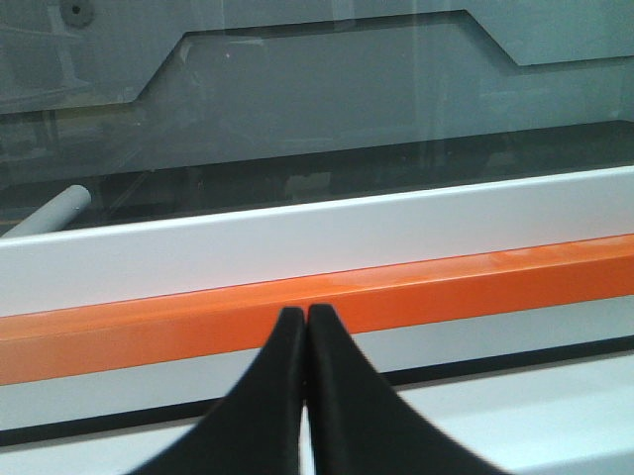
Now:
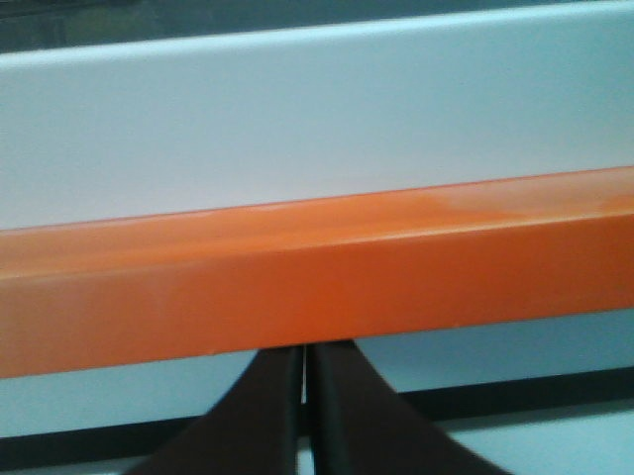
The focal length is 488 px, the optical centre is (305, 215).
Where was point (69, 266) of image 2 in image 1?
[178, 309]
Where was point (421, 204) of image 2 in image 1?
[332, 277]
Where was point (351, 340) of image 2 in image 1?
on the gripper
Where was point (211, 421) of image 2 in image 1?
on the gripper
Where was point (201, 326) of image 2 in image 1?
[235, 333]
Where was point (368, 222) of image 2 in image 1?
[307, 286]
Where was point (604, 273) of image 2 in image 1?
[406, 306]
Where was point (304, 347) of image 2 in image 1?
on the gripper
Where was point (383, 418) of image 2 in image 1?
on the gripper
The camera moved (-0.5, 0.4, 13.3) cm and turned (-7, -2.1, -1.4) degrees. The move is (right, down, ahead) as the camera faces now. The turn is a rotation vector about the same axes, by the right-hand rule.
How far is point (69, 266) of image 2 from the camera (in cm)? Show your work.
In image 1: (178, 309)
Lens distortion: small
With the camera's turn undone = (178, 309) rotated by (7, 2.1, 1.4) degrees = (197, 245)
Parallax in x = 197 - 69 = 128 px
Pixels from centre = 197 - 305 = -108 px
Depth = (focal length · move right - pixels from centre · move ahead) / parallax = (488 · (-0.5) - (-108) · 13.3) / 128 = (-244 - (-1436.4)) / 128 = 1192.4 / 128 = 9.3 cm
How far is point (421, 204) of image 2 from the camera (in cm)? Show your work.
In image 1: (332, 277)
Lens distortion: small
With the camera's turn undone = (332, 277) rotated by (7, 2.1, 1.4) degrees = (349, 218)
Parallax in x = 349 - 421 = -72 px
Pixels from centre = 349 - 305 = 44 px
Depth = (focal length · move right - pixels from centre · move ahead) / parallax = (488 · (-0.5) - 44 · 13.3) / (-72) = (-244 - 585.2) / (-72) = -829.2 / (-72) = 11.5 cm
